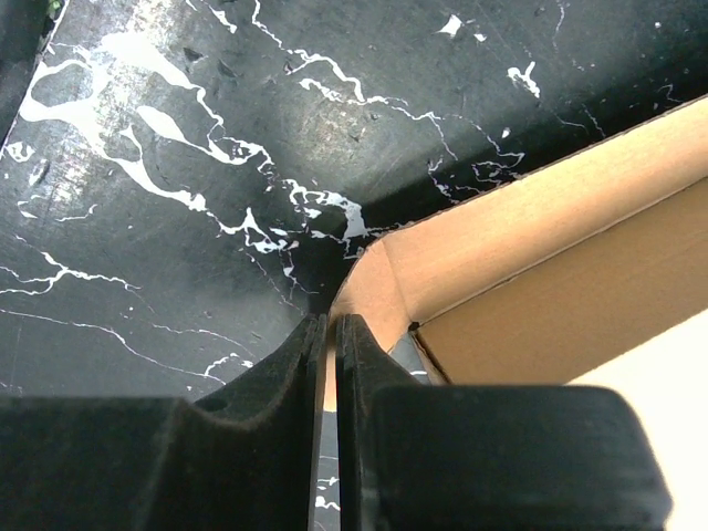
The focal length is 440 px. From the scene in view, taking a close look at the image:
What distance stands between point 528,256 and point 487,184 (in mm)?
33

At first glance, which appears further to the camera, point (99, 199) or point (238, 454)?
point (99, 199)

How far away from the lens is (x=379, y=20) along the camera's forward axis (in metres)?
0.14

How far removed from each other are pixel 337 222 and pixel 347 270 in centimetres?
2.0

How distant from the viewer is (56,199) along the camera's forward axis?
0.456 feet

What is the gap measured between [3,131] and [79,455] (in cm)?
14.3

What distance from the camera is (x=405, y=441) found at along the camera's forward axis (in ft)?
0.10

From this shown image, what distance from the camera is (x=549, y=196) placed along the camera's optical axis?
0.16 metres

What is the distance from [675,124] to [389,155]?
110mm

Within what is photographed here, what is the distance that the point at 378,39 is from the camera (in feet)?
0.46

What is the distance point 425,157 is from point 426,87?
2.4cm

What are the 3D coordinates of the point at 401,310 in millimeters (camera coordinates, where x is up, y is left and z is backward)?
(-17, -19, -178)

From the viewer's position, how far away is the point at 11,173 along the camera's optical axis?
0.13 metres

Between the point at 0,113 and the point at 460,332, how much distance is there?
0.17m

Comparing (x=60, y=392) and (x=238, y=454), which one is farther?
(x=60, y=392)

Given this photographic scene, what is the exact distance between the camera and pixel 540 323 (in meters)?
0.16

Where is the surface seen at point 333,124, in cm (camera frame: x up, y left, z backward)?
(5.0, 0.7, -14.8)

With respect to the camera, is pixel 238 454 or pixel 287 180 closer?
pixel 238 454

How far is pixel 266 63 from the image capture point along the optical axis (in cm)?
13.7

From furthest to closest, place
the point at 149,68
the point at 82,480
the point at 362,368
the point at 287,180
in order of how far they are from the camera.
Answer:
the point at 287,180 → the point at 149,68 → the point at 362,368 → the point at 82,480

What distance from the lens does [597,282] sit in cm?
16.1

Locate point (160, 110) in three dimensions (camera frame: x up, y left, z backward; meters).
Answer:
(0.050, 0.061, -0.135)

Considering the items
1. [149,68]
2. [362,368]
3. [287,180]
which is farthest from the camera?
[287,180]
